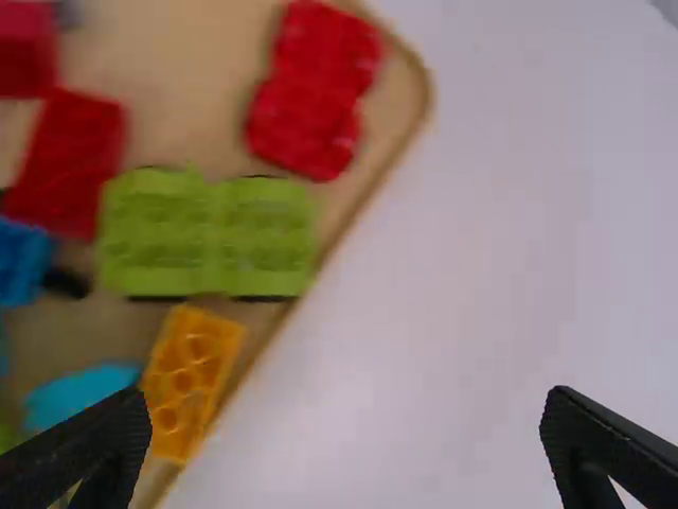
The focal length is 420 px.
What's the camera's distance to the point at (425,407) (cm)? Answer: Close to 24.3cm.
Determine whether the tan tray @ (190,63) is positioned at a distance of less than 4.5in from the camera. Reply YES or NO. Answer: NO
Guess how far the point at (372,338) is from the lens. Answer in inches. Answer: Maybe 9.4in.
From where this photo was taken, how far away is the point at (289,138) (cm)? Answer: I'd estimate 20.8cm.
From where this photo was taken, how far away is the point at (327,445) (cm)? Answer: Somewhere near 22.5cm.
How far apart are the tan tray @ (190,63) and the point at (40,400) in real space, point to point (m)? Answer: Somewhere around 0.177m.
